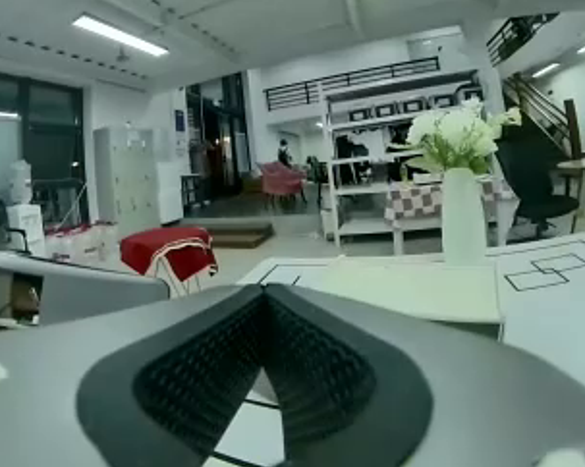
In this image, the depth of the spot at (107, 72) is roughly three hundred forty-five centimetres.
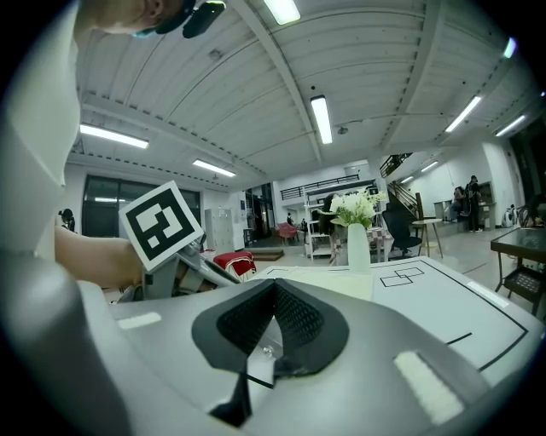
In this image, the depth of the spot at (299, 169) is roughly three hundred eighty-seven centimetres.
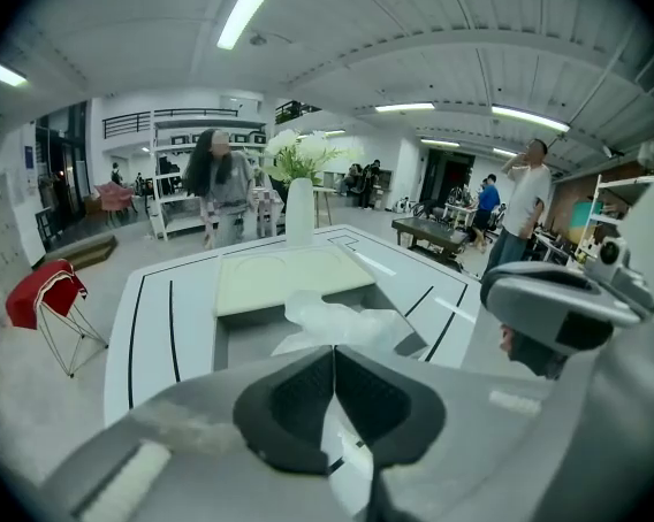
In this image, the depth of the spot at (440, 313) is roughly thirty-two centimetres.
